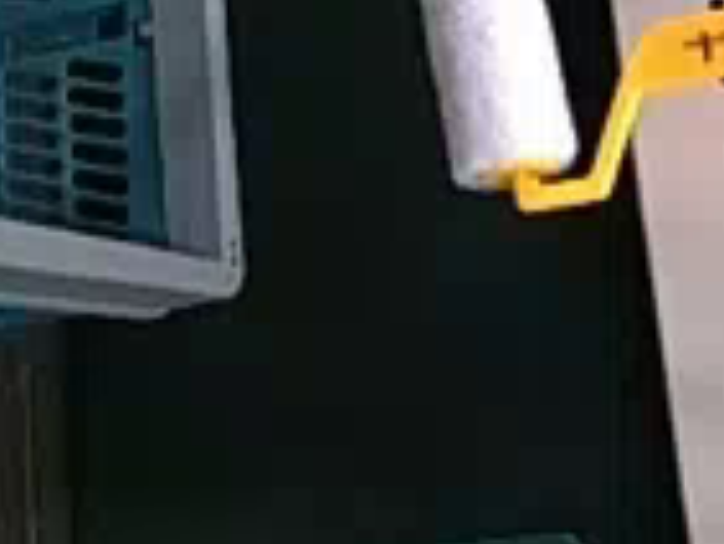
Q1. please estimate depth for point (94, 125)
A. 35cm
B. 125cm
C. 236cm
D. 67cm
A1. A

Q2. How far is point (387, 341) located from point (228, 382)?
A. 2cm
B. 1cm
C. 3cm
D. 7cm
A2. D

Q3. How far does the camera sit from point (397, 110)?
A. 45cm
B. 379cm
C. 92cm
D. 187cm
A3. A

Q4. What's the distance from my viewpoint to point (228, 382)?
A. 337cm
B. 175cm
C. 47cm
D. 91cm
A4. C

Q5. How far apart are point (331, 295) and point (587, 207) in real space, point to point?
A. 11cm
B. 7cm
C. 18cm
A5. A

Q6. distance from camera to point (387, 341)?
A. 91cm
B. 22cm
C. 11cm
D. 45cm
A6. D

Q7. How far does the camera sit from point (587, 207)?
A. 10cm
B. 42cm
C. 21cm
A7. B

